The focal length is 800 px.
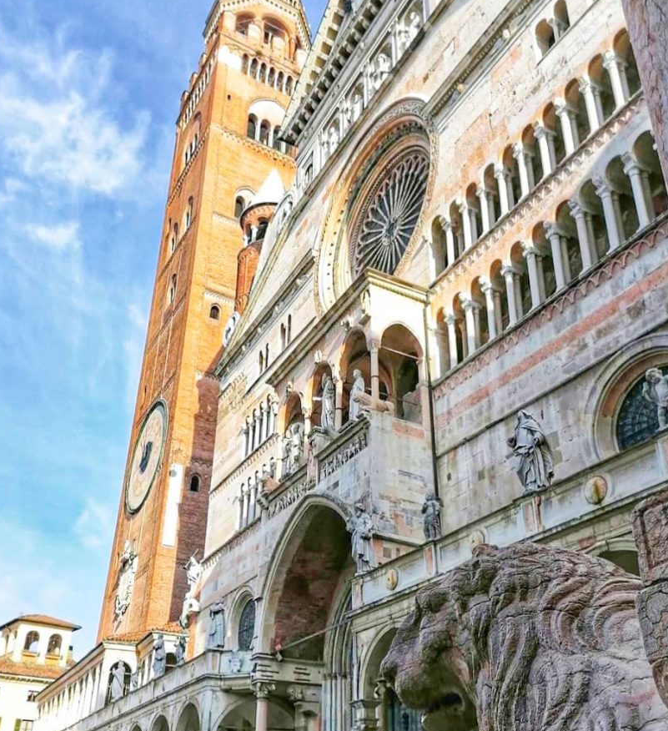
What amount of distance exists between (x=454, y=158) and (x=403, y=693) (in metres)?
17.5

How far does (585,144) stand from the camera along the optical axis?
15502mm

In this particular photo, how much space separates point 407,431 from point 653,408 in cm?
561

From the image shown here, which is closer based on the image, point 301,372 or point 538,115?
point 538,115

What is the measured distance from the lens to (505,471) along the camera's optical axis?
50.1ft

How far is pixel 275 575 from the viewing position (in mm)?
19711

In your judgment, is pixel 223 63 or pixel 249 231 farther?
pixel 223 63

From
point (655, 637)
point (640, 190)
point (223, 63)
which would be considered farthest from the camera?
point (223, 63)

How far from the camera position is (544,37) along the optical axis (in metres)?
18.2

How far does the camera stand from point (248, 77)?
54403 mm

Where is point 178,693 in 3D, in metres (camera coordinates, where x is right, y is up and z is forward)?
(-4.15, -8.79, 21.53)

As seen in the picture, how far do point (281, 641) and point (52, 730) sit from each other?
2454 centimetres

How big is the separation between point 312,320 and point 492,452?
10380 millimetres

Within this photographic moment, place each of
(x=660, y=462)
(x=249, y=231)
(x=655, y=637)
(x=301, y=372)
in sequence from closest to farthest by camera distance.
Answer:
(x=655, y=637), (x=660, y=462), (x=301, y=372), (x=249, y=231)

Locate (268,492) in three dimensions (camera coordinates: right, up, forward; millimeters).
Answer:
(-1696, -3312, 20954)

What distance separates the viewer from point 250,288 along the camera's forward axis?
33.4 metres

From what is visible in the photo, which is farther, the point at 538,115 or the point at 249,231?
the point at 249,231

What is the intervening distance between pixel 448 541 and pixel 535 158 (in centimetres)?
896

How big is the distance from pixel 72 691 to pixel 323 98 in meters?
27.8

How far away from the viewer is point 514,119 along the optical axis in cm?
1818

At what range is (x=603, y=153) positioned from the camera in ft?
49.4

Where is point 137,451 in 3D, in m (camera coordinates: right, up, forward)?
(-10.85, -4.75, 44.26)

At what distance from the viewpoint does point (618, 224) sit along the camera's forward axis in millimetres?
14485
